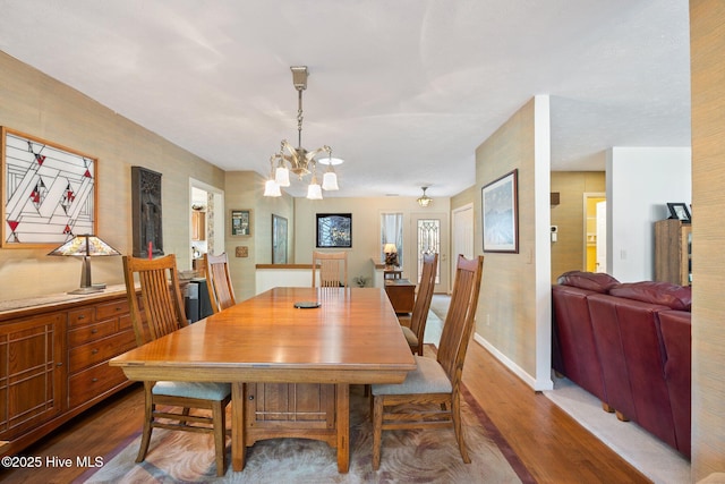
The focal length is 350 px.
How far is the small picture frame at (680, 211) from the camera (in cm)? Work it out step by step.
Opposite edges: (668, 218), (691, 218)
True size: about 27.8 cm
Size in the image = 691 - 668 = 23 px
Distance = focal length * true size / size in the image = 350 * 27.8 / 23 = 423.0 cm
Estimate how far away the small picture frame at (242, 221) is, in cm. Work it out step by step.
Opposite edges: (241, 209), (241, 236)
True size: about 40.6 cm
Size in the image = 236 - 209 = 27 px
Distance = focal length * true size / size in the image = 350 * 40.6 / 27 = 526.3 cm
